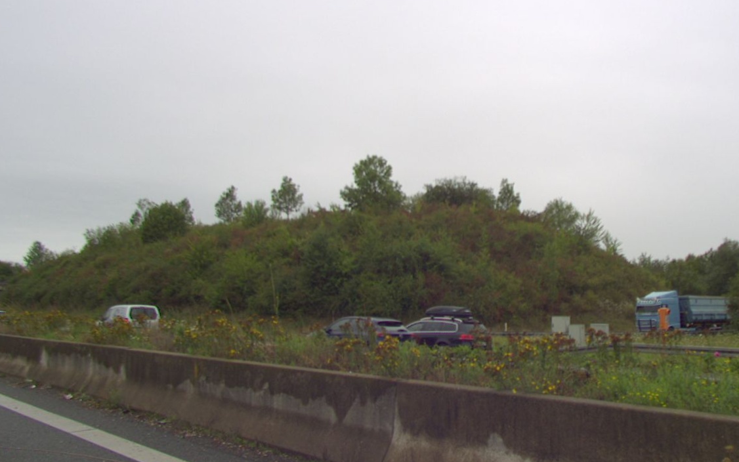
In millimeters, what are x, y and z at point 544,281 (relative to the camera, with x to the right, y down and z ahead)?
(16574, 4615, 60511)

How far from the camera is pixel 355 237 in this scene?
6912cm

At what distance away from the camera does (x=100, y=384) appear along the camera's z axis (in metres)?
10.4

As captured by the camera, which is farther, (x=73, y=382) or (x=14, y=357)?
(x=14, y=357)

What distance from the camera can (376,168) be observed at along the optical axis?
80.0m

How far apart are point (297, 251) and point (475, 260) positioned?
58.1ft

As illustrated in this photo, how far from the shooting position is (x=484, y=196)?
79653mm

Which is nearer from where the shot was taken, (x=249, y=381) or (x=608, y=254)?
(x=249, y=381)

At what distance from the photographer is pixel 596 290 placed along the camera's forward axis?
214 feet

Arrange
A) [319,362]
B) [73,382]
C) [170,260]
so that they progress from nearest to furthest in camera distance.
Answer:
[319,362] < [73,382] < [170,260]

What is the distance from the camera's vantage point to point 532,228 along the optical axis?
228ft

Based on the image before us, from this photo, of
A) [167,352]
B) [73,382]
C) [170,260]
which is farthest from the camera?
[170,260]

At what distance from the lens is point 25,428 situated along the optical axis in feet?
26.7

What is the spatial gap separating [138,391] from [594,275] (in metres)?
63.0

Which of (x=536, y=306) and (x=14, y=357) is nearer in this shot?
(x=14, y=357)

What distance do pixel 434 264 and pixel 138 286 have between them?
36.5 metres

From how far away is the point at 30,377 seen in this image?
12975 millimetres

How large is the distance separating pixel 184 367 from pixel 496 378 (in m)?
4.53

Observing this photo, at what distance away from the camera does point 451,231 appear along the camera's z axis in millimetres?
71774

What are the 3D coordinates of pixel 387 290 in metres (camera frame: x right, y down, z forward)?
(1.65, 5.21, 58.79)

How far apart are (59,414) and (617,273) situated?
65982mm

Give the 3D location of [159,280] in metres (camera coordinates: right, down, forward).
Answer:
(-22.73, 5.38, 73.56)

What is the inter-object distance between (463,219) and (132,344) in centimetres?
6104
